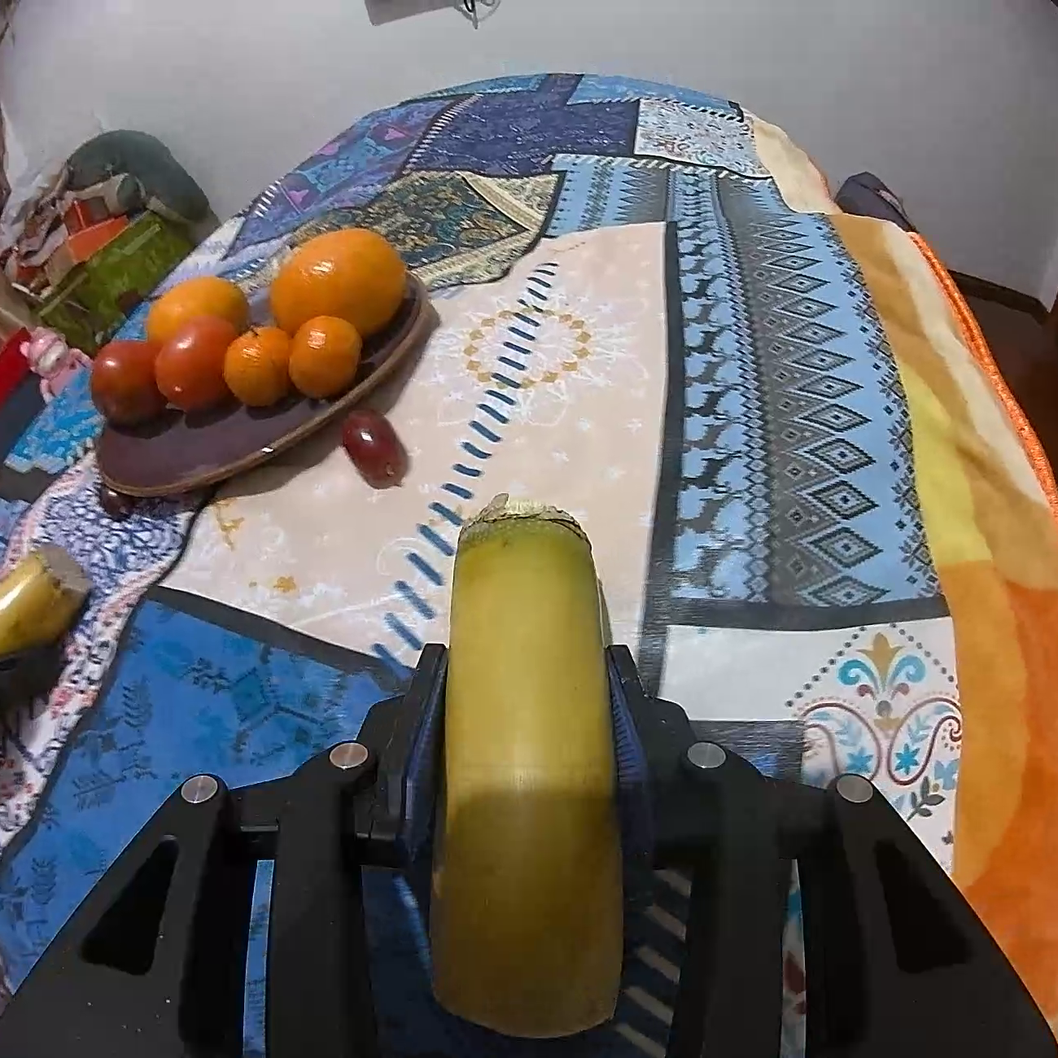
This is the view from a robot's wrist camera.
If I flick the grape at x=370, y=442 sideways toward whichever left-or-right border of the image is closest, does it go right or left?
Left

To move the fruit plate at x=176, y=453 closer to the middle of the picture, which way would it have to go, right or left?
Right

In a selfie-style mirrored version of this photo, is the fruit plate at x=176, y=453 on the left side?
No

